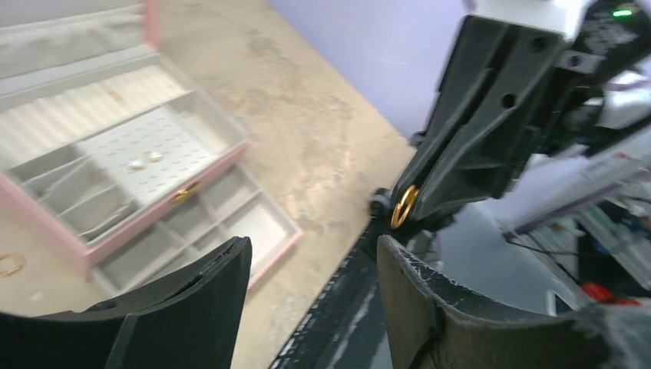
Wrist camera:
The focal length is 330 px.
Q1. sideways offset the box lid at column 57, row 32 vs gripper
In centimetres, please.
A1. Left: 26.6 centimeters

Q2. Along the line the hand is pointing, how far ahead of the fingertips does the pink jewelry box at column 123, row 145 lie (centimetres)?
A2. 18.9 centimeters

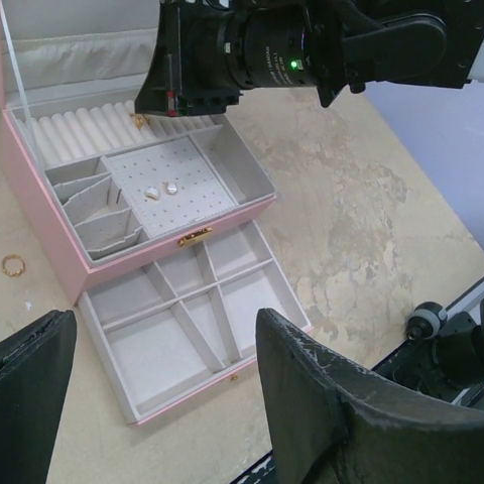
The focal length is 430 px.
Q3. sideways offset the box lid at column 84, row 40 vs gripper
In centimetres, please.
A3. Left: 8.6 centimeters

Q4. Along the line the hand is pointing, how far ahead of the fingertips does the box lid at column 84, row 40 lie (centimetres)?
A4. 32.5 centimeters

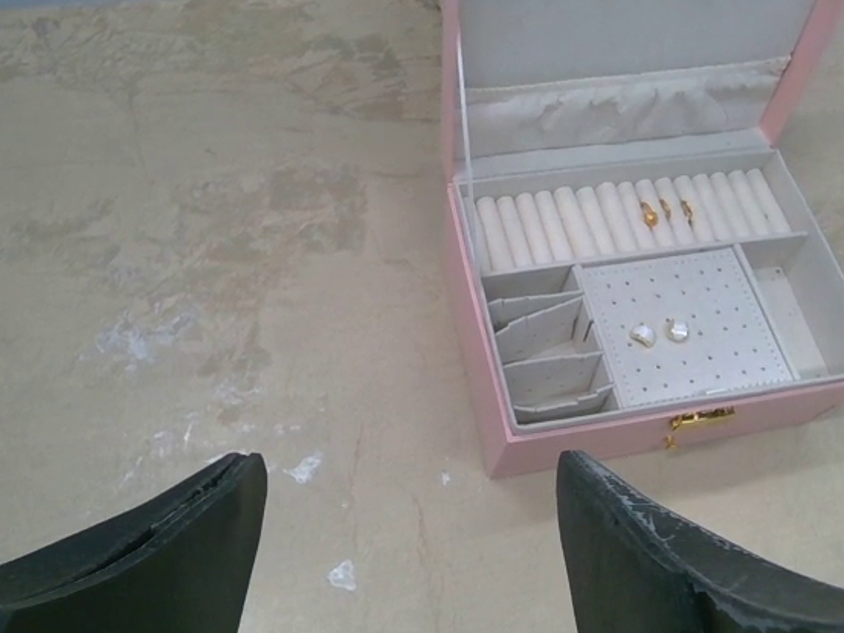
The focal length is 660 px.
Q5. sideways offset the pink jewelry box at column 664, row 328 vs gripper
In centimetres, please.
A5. Right: 13.8 centimeters

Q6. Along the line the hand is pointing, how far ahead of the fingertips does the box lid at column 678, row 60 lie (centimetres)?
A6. 31.6 centimeters

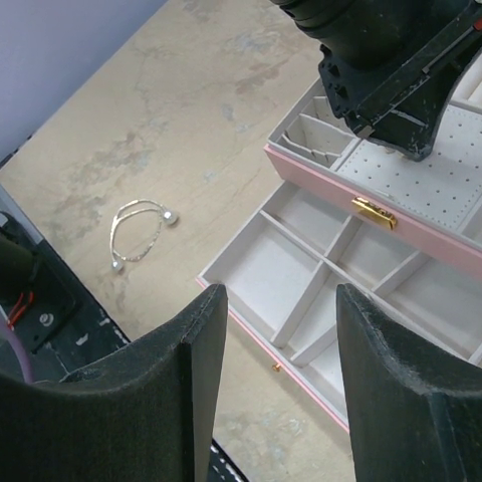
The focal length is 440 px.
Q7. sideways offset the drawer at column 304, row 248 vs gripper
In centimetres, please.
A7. Right: 1.8 centimeters

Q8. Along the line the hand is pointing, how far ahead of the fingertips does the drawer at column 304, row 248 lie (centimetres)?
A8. 15.1 centimeters

